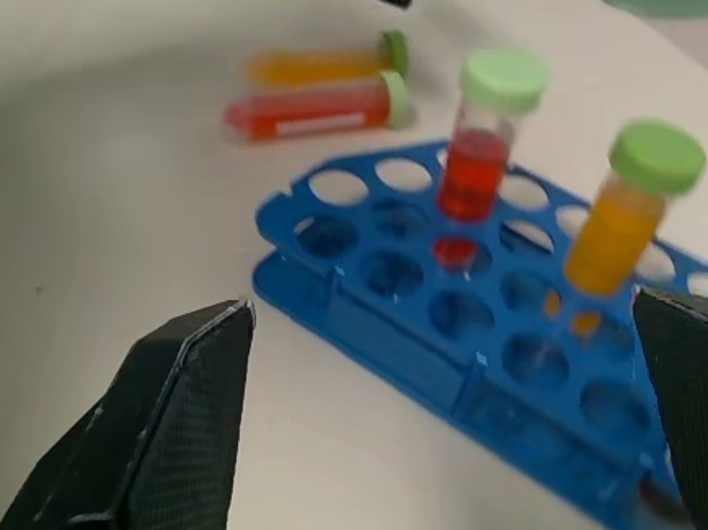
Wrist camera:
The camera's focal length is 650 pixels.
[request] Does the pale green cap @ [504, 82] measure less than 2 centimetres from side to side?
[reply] No.
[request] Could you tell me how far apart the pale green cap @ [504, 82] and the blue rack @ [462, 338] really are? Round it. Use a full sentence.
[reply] A straight line from the pale green cap @ [504, 82] to the blue rack @ [462, 338] would be 10 centimetres long.
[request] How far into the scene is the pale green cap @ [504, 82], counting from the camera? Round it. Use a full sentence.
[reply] Measured from the camera, the pale green cap @ [504, 82] is 25 centimetres away.
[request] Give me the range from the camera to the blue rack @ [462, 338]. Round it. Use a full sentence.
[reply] Looking through the camera, the blue rack @ [462, 338] is about 26 centimetres away.
